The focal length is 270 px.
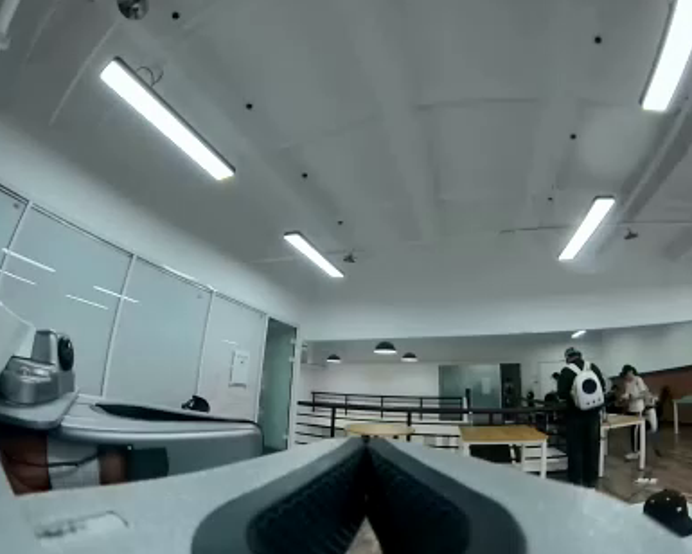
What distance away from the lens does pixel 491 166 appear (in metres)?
2.684

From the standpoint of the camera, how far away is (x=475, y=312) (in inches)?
155.65

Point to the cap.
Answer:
[669, 511]

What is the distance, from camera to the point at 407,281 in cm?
459.8

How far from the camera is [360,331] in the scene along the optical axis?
4.531 meters

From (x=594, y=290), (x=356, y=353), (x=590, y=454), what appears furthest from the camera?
(x=356, y=353)

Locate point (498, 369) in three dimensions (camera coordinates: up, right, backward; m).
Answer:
(-2.147, 3.579, -5.538)

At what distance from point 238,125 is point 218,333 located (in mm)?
2372

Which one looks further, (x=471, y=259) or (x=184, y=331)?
(x=471, y=259)

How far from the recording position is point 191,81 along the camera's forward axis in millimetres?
2033

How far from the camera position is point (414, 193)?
3.299 m

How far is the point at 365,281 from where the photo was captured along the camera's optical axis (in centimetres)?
488.5

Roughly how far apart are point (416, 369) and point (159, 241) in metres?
5.432

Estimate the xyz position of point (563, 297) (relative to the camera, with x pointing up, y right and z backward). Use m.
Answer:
(-0.267, 3.396, -3.481)

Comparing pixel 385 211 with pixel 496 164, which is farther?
pixel 385 211

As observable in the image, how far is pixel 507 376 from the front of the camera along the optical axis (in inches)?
217.93

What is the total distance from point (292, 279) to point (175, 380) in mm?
2590

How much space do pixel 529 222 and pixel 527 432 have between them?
288.3 centimetres
